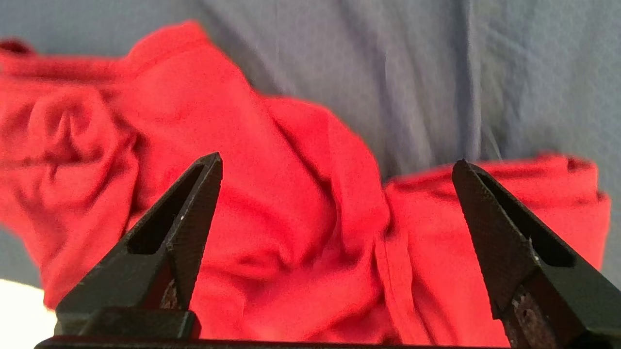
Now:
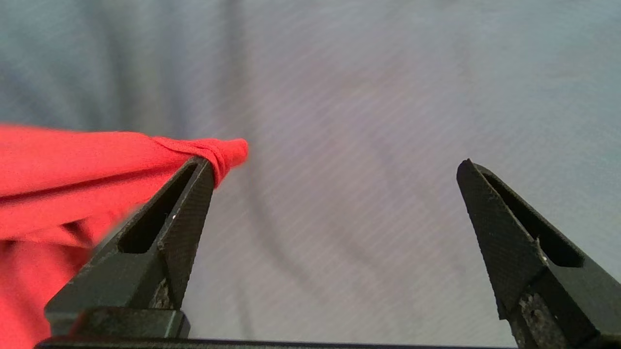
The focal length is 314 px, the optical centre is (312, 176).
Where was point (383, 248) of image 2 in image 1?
out of view
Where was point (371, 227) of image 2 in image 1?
out of view
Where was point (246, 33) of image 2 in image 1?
out of view
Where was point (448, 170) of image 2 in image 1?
out of view
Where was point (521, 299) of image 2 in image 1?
on the gripper
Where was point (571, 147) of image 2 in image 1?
out of view
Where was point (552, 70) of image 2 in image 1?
out of view
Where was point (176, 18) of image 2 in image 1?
out of view
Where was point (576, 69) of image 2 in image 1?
out of view
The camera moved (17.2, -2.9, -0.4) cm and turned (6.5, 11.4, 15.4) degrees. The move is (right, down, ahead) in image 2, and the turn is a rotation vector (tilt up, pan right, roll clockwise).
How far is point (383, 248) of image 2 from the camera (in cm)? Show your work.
In image 1: out of view, so can't triangulate
Estimated depth ≈ 25.9 cm
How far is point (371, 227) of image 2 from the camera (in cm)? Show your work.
In image 1: out of view, so can't triangulate
Estimated depth ≈ 25.7 cm
